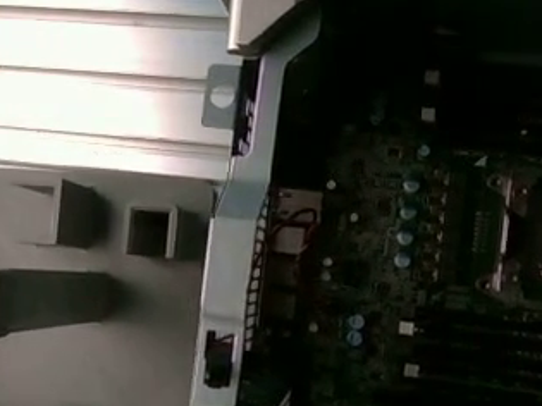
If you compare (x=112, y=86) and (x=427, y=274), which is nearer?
(x=427, y=274)

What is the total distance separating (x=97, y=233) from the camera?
409 millimetres

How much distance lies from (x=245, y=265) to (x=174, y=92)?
0.211 meters

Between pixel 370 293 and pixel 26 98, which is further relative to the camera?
pixel 26 98

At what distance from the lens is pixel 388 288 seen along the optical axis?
36.9 cm

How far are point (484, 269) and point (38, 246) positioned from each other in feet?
0.862

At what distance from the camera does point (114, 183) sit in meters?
0.414

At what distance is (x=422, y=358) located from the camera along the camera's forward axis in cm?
35.9

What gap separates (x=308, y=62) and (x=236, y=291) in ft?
0.340

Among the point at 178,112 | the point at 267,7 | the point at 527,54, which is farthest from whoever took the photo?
the point at 178,112

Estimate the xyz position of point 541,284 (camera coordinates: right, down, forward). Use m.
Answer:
(0.142, 0.043, 0.359)

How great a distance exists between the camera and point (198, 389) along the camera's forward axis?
9.16 inches

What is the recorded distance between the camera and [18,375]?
40.7cm

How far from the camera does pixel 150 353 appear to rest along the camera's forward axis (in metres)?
0.395

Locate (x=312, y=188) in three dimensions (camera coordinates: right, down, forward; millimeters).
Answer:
(22, -7, 361)

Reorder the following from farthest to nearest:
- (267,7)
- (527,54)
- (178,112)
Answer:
(178,112), (527,54), (267,7)

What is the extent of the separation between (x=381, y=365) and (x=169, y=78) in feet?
0.694

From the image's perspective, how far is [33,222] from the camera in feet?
1.373

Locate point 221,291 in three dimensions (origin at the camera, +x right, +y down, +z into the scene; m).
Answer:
(-0.017, 0.031, 0.235)

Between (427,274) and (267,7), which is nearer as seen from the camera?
(267,7)

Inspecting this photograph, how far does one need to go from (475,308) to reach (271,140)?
17.3 centimetres

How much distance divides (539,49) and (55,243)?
273mm

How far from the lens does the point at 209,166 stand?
16.09 inches
